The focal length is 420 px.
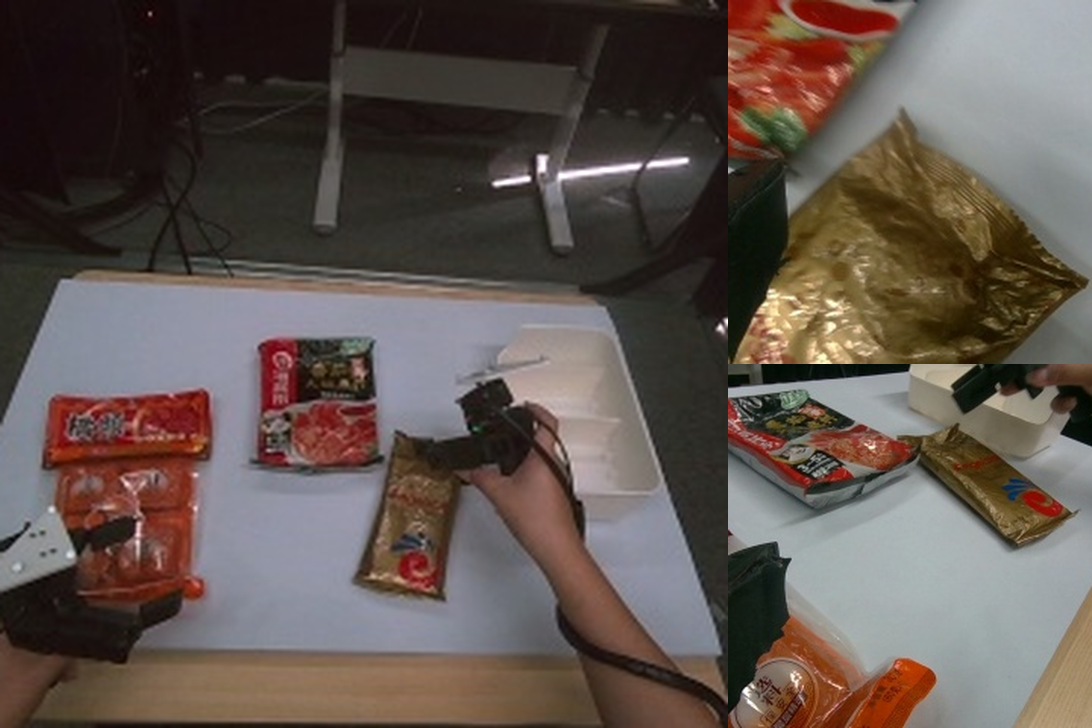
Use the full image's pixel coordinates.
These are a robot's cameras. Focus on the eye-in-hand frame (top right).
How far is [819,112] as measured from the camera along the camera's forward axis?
160 millimetres

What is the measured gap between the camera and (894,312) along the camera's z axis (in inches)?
5.29

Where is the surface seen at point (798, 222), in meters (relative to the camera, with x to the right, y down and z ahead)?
(-0.041, 0.015, 0.152)

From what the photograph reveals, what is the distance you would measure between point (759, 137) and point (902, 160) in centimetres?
5.3

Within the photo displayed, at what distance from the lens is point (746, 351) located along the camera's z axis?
0.447 feet

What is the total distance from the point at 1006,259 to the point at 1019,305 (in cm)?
1.5

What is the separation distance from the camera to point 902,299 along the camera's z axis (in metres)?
0.14

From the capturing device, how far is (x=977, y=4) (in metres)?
0.20

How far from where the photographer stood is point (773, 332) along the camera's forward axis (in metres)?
0.14

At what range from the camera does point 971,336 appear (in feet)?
0.42

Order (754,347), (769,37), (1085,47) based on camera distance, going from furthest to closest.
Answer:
(1085,47) → (769,37) → (754,347)

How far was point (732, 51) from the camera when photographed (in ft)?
0.53

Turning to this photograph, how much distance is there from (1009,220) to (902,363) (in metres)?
0.06

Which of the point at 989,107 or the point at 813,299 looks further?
the point at 989,107

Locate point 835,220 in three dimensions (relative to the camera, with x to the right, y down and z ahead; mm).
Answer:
(-27, 14, 149)

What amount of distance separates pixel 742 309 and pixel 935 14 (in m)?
0.17

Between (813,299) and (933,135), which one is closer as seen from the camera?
(813,299)
